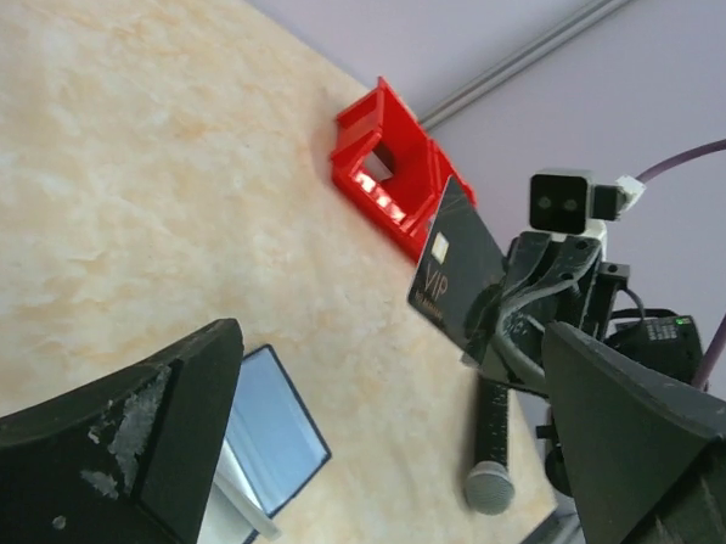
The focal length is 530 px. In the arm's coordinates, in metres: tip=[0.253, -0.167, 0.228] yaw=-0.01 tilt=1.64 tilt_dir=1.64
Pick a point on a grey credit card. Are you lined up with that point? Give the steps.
Grey credit card: pixel (460, 274)
Spot straight below the gripper: (35, 518)
Error right in the image ~ 0.048 m
Error up in the image ~ 0.063 m
Image right, in the arm's axes = (cos(yaw), sin(yaw)) = (cos(-0.01), sin(-0.01)) = (1.000, -0.010)
Image up, in the arm's axes = (-sin(yaw), cos(yaw)) = (0.010, 1.000)
Move = error right * image right + error up * image up = 0.048 * (1.000, -0.010) + 0.063 * (0.010, 1.000) = (0.049, 0.063) m
Target = tip + move = (0.253, -0.167) + (0.049, 0.063) = (0.302, -0.104) m
Length of the move = sqrt(0.049**2 + 0.063**2) = 0.080 m
Lined up (within 0.02 m)? 0.080 >= 0.02, so no
